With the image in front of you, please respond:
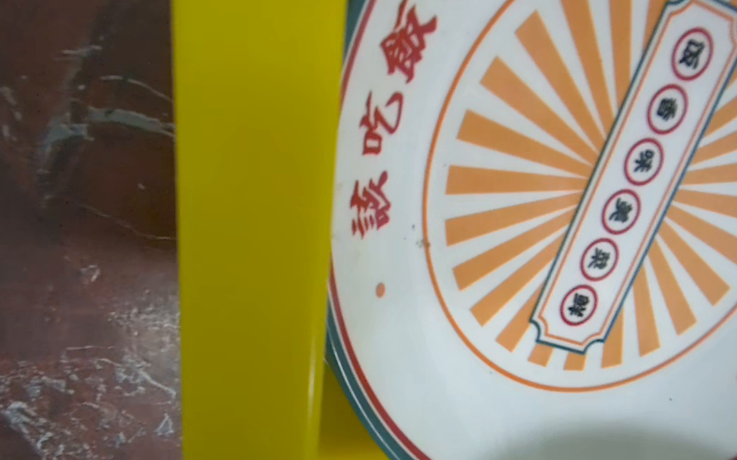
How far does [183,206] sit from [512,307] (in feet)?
0.406

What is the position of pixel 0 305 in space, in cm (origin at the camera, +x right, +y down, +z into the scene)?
(-12.2, 2.3, 13.3)

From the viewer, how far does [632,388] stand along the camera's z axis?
0.575ft

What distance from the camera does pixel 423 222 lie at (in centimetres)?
13.5

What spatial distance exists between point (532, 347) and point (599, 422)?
36 millimetres

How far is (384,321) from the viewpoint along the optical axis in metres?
0.132

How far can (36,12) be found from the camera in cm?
12.1

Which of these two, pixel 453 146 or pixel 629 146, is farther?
pixel 629 146

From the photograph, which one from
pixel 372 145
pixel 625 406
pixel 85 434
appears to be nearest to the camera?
pixel 372 145

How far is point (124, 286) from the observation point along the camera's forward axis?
0.146 meters

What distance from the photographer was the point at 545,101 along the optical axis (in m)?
0.143

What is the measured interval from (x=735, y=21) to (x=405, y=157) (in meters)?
0.104

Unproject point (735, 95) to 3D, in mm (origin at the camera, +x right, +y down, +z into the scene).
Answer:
(106, -37, 168)

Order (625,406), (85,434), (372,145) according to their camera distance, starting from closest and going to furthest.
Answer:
(372,145) < (85,434) < (625,406)

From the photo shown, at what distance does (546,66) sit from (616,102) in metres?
0.027

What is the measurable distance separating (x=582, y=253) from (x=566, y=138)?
0.035 meters

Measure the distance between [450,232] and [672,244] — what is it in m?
0.082

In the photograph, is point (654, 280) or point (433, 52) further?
point (654, 280)

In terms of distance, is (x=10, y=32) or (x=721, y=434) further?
(x=721, y=434)

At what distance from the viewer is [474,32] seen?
126 millimetres

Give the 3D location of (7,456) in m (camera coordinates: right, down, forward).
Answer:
(-0.131, 0.078, 0.144)

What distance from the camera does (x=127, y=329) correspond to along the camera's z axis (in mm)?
149

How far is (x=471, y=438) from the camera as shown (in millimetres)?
151
